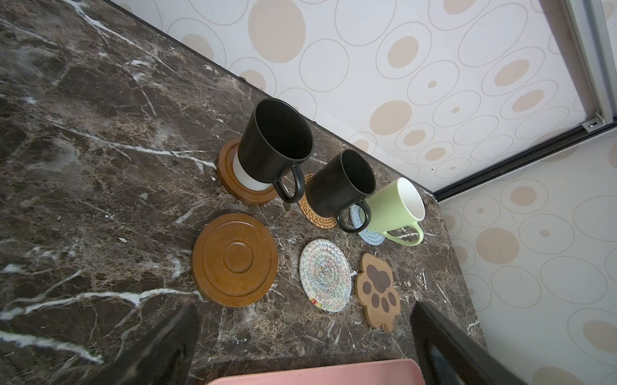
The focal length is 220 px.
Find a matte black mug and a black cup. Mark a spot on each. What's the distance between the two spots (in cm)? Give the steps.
Matte black mug: at (283, 129), depth ≈ 31.3 cm
Black cup: at (341, 185), depth ≈ 33.2 cm
Offset across the image ≈ 11.5 cm
Depth offset = 33.2 - 31.3 = 1.9 cm
Straight-line distance = sqrt(offset across the image^2 + depth offset^2) = sqrt(11.5^2 + 1.9^2) = 11.7 cm
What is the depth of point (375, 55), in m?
0.438
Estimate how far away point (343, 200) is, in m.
0.349
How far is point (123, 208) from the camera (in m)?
0.233
